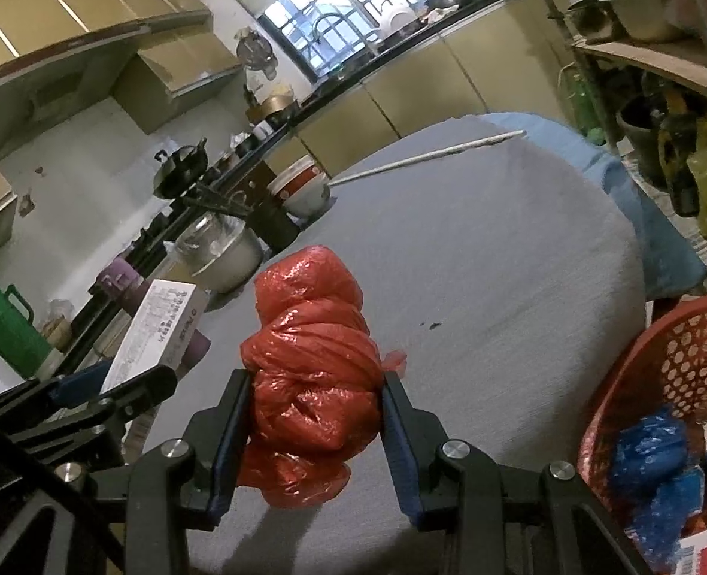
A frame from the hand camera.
Question: Which of the point at (84,7) or the point at (157,165) is the shorter distance from the camera? Reply in plain English.
Answer: Closer: the point at (84,7)

Question: Looking at this photo, what's the depth of the point at (67,387) (inches)? Reply in plain English.
Answer: The camera is 6.4 inches from the point at (67,387).

Question: The point at (506,87) is how far from the camera (inches)? Reply in plain English.
Answer: It's 51.4 inches away.

Question: Compared with the point at (522,329), is the point at (275,51) closer to the camera?
Answer: No

Question: How far away from the viewer does the point at (242,283) sit (inches)? Reply in plain English.
Answer: Depth: 29.2 inches.

Question: How far is the point at (242,283) away from the point at (67,387) (inches)? Reply in plain English.
Answer: It's about 23.1 inches.

